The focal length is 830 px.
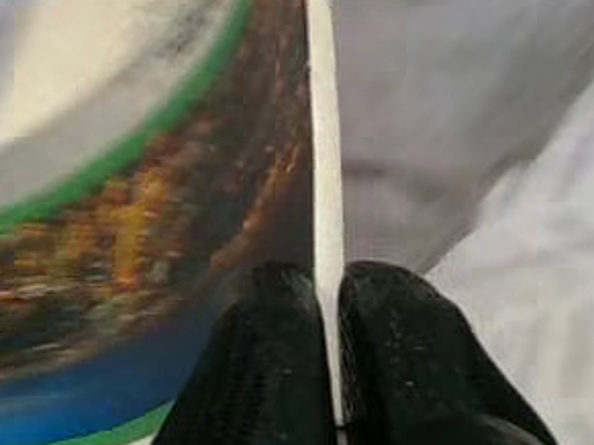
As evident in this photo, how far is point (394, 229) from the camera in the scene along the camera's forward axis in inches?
9.81

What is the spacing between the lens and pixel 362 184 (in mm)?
240

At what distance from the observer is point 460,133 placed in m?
0.258

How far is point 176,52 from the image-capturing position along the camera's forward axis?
0.734 ft

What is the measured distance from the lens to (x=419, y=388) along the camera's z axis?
71mm

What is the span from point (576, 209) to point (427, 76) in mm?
75

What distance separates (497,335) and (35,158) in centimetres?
15.3

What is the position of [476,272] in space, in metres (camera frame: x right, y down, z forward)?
(0.059, 0.017, 0.274)

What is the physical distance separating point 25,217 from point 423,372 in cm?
17.6

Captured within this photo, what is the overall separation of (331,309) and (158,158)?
12.0 cm

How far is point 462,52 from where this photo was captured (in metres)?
0.262

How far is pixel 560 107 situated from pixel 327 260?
227 mm

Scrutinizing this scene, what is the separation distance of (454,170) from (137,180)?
0.105m

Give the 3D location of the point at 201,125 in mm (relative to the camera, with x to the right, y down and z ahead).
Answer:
(-24, -23, 200)

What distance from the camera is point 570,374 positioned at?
255 mm

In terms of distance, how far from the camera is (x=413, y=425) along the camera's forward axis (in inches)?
2.66

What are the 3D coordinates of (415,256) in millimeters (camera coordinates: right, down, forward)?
(37, 11, 264)

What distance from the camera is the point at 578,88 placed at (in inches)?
12.17
